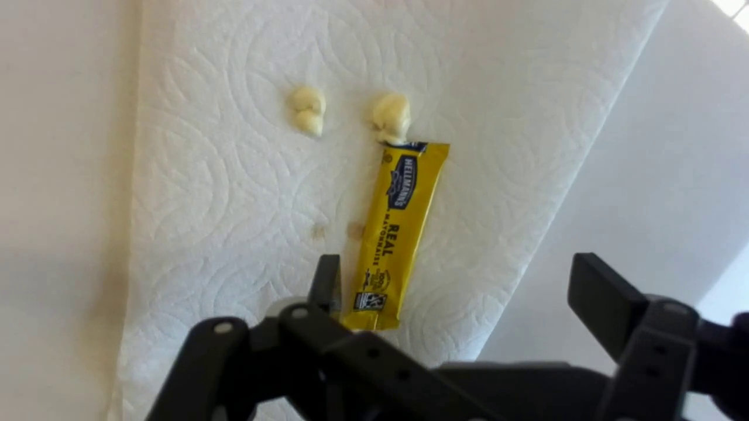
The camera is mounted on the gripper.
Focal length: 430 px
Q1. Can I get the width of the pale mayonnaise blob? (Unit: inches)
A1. 0.6 in

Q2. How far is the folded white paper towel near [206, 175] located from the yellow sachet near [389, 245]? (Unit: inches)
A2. 3.1 in

